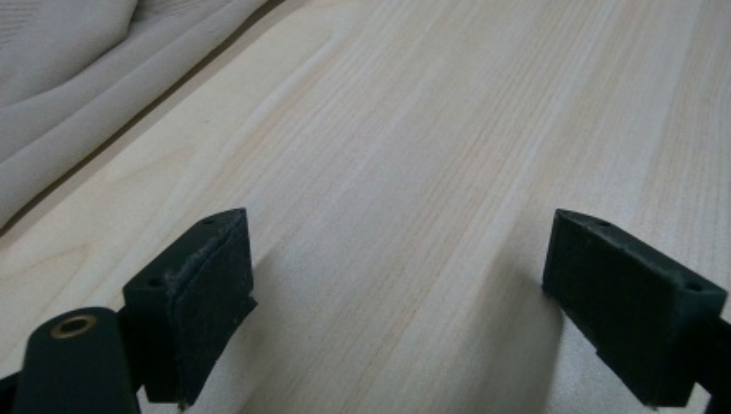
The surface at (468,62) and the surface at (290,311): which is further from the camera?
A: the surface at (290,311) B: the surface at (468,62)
B
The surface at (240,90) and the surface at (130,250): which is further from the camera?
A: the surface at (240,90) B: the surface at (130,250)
A
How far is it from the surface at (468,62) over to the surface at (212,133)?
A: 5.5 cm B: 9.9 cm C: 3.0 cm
B
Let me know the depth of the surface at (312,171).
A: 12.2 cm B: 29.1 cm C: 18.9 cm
A
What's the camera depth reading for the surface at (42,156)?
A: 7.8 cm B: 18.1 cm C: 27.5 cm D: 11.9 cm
D
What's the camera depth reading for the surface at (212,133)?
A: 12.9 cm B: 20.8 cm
A
